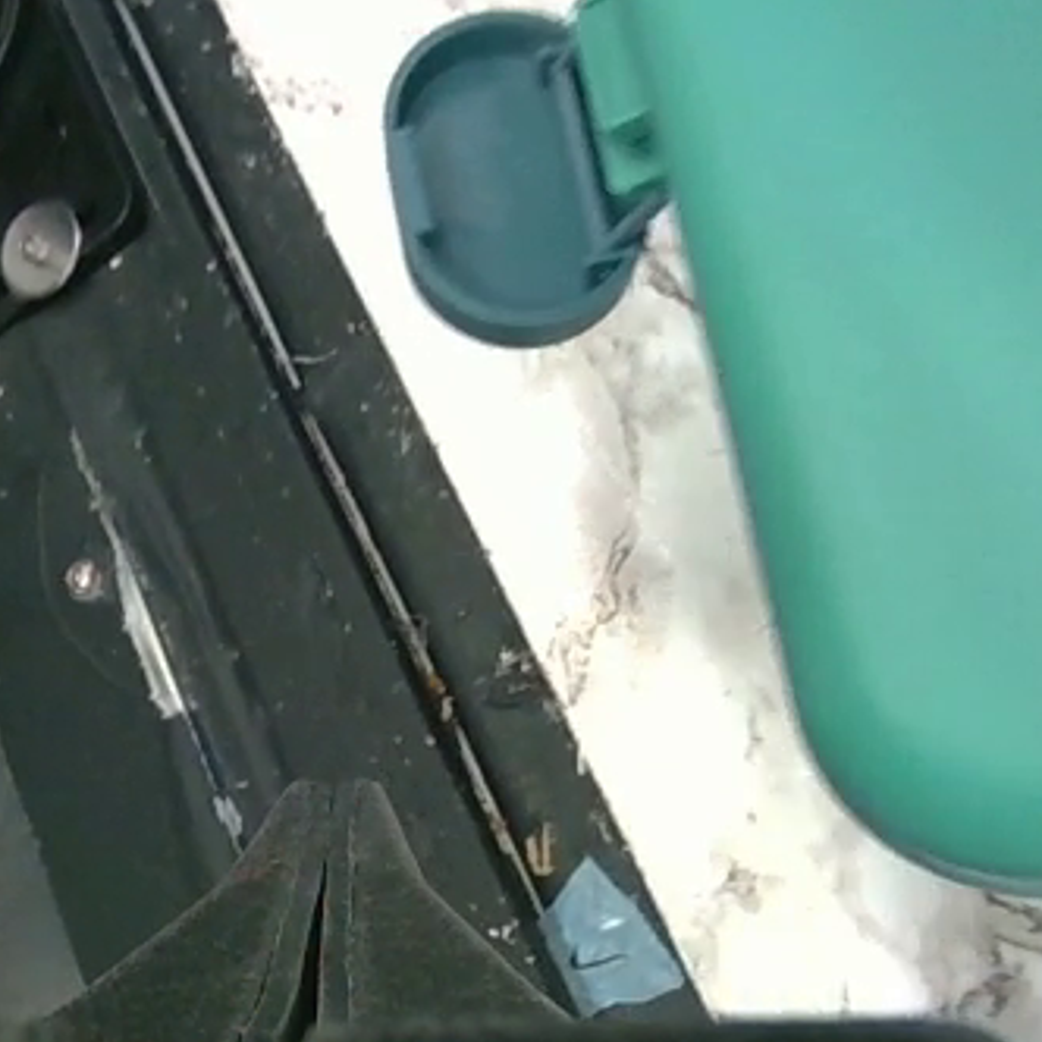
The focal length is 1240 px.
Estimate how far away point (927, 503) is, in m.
0.11
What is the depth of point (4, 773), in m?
0.36
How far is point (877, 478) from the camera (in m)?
0.11
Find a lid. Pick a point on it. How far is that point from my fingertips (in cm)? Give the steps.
Where the fingertips would meet: pixel (337, 807), depth ≈ 14.9 cm
Lid: pixel (516, 236), depth ≈ 17.5 cm
Ahead = object depth − fingertip depth = 17.5 − 14.9 = 2.6 cm
Right of the fingertips ≈ 2.4 cm
Down from the fingertips ≈ -7.8 cm
Total distance = √(ahead² + right² + down²) = √(2.6² + 2.4² + (-7.8)²) = 8.6 cm
